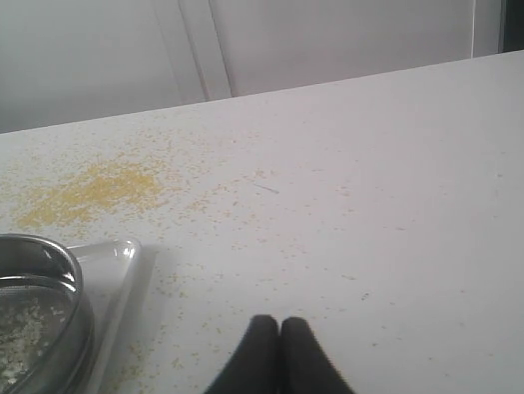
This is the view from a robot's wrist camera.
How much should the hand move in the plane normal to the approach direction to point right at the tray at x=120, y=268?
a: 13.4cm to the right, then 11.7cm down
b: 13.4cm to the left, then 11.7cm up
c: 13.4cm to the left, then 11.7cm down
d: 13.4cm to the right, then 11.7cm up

c: 13.4cm to the left, then 11.7cm down

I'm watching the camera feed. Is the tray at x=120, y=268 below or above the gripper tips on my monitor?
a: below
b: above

b: above

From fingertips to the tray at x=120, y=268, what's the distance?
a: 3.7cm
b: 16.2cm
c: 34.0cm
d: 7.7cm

c: 34.0cm

